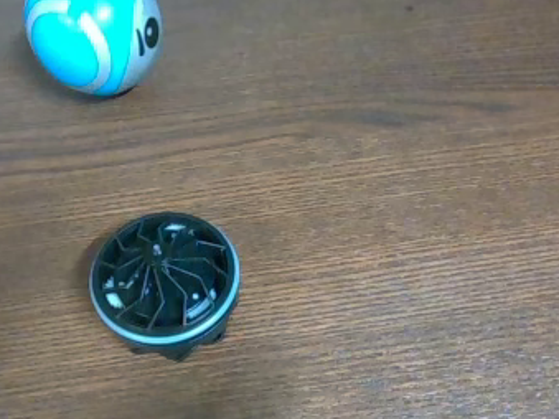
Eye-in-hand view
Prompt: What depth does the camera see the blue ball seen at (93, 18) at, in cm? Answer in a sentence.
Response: The blue ball seen at (93, 18) lies at roughly 21.9 cm from the camera.

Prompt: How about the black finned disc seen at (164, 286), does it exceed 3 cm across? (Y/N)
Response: Y.

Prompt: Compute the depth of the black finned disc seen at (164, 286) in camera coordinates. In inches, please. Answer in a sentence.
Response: In this image, the depth of the black finned disc seen at (164, 286) is roughly 7.3 in.

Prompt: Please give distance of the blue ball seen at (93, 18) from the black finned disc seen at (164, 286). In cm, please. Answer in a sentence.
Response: The distance of the blue ball seen at (93, 18) from the black finned disc seen at (164, 286) is about 11.9 cm.

